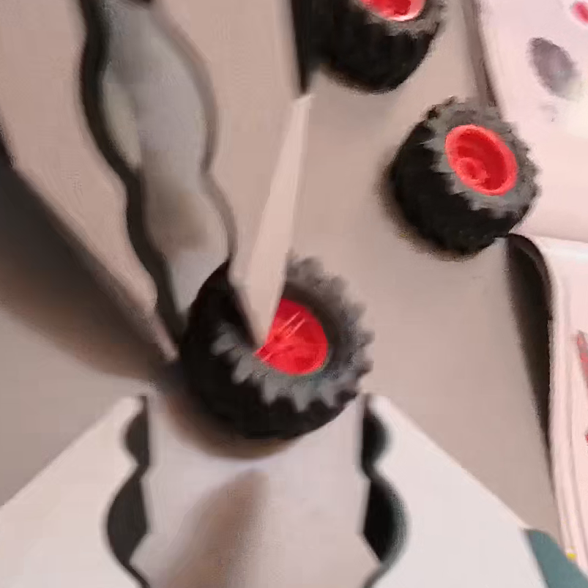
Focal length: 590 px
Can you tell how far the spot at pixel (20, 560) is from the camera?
The depth is 7.5 centimetres.
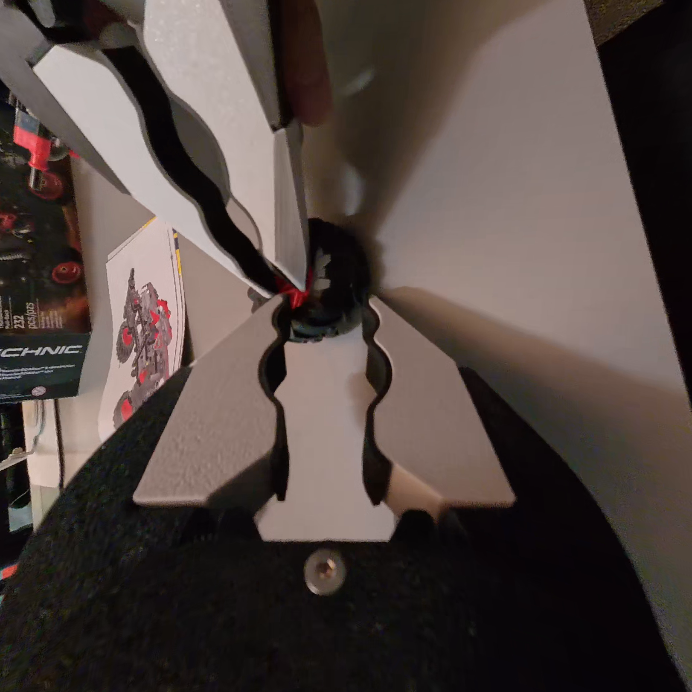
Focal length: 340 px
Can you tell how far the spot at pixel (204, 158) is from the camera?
The depth is 13.1 centimetres.
